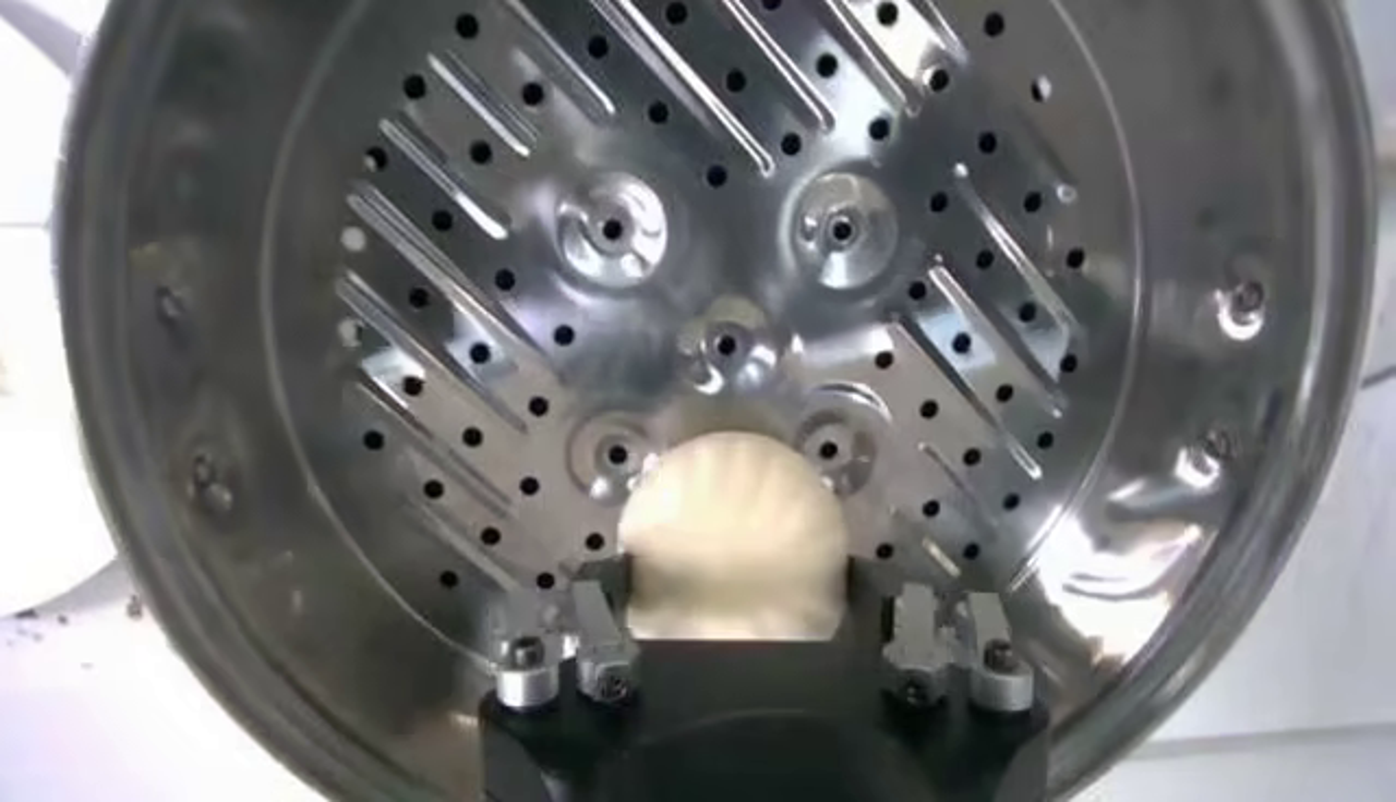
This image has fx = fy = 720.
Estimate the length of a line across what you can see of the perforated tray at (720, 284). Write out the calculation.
Real size ~ 29.2 cm
Opposite edges: (81, 398), (1344, 398)
Apparent size = 1344 - 81 = 1263 px
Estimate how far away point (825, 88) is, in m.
0.212
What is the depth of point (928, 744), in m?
0.134
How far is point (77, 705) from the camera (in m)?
0.404
